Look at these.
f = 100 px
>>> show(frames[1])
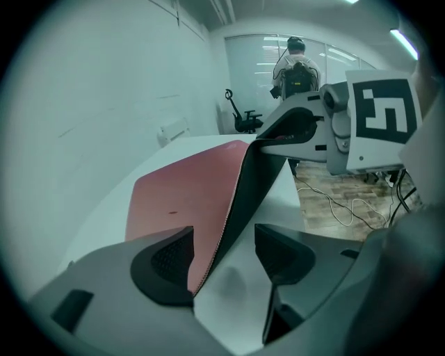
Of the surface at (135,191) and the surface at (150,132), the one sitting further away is the surface at (150,132).
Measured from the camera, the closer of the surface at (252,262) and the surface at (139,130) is the surface at (252,262).
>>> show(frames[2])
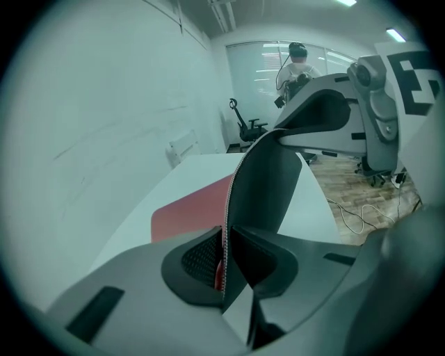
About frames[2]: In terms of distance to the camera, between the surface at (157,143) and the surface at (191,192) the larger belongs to the surface at (157,143).
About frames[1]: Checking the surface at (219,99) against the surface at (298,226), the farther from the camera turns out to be the surface at (219,99).
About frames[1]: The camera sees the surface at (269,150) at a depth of 13.9 cm.
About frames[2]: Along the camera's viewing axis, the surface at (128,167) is 40.7 cm out.
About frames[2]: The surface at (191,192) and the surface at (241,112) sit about 240.6 cm from each other.
